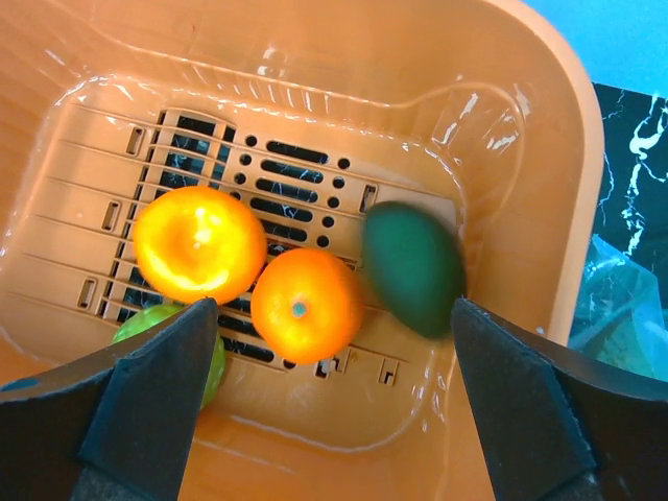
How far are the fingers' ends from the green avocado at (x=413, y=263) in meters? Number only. 0.121
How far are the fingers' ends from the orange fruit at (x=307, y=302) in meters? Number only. 0.103
